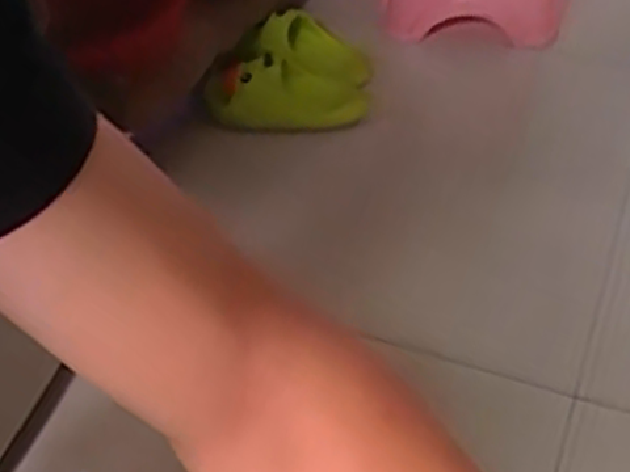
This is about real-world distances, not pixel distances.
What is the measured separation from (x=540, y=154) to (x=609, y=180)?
130 mm

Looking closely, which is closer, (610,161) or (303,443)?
(303,443)

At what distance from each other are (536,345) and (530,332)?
24 millimetres

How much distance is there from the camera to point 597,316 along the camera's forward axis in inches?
63.02

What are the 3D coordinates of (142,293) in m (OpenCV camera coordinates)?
(-0.053, 0.018, 0.292)

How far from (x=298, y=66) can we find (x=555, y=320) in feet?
2.077

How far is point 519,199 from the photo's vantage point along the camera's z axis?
5.420 ft

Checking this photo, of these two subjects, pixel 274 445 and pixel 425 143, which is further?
pixel 425 143

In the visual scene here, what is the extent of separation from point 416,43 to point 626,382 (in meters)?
0.649

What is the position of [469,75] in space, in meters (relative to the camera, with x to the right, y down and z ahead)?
(0.258, -0.269, 1.583)

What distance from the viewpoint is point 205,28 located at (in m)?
1.422

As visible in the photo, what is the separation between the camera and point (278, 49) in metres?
1.358

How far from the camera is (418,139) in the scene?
172.3cm

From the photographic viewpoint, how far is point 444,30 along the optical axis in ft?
5.094

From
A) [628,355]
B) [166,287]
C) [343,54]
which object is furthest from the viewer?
[628,355]

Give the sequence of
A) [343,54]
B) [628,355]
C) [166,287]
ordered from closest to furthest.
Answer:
[166,287]
[343,54]
[628,355]

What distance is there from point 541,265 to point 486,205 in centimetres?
14.4

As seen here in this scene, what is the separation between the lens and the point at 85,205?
0.276 meters

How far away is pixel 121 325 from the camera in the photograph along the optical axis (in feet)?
0.957

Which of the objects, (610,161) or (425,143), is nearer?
(610,161)

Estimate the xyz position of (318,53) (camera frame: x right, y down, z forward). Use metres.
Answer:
(0.005, -0.271, 1.396)

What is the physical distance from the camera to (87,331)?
289mm

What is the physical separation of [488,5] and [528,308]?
1.733 feet
